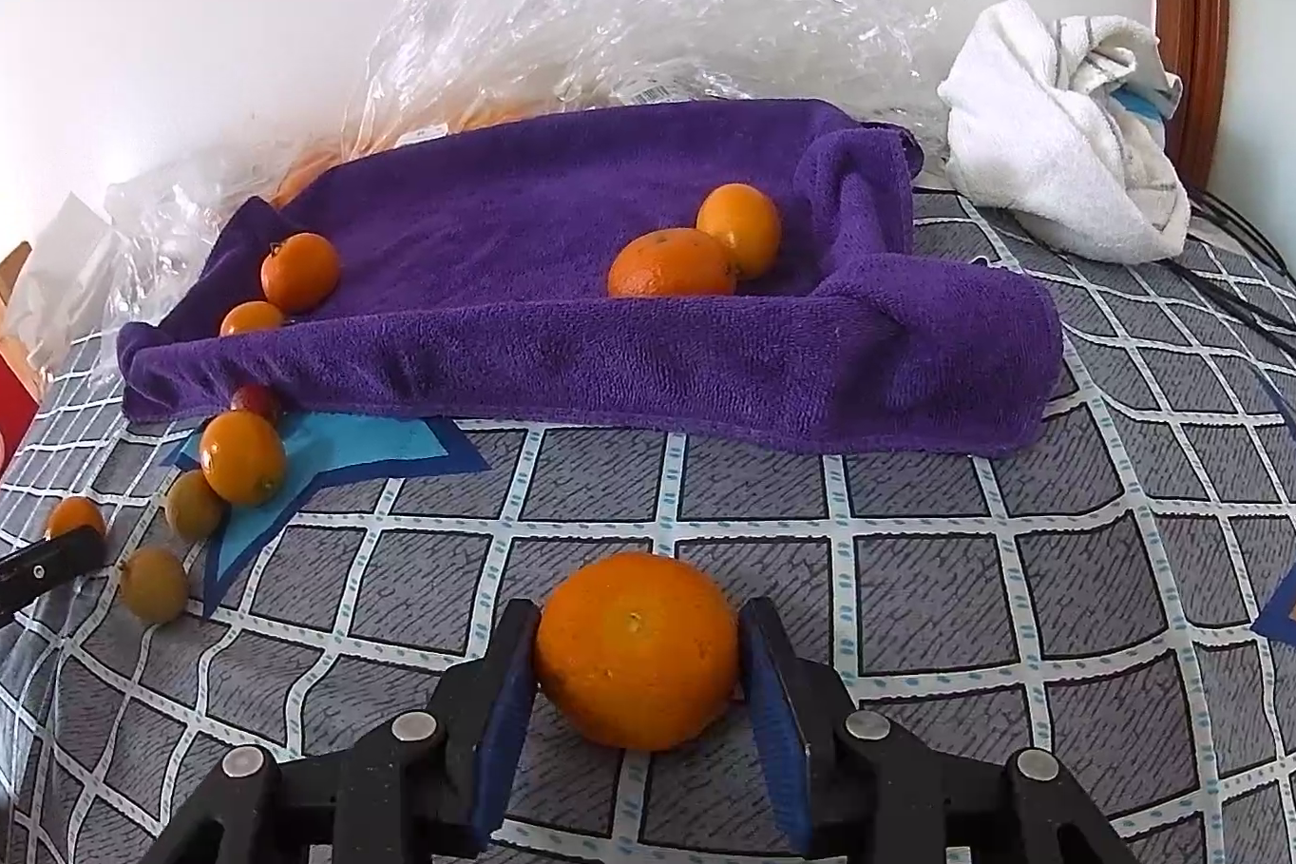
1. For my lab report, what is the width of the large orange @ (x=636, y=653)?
About 3.7 cm.
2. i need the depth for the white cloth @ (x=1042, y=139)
About 17.3 cm.
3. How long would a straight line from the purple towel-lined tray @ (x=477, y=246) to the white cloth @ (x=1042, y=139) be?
About 26.2 cm.
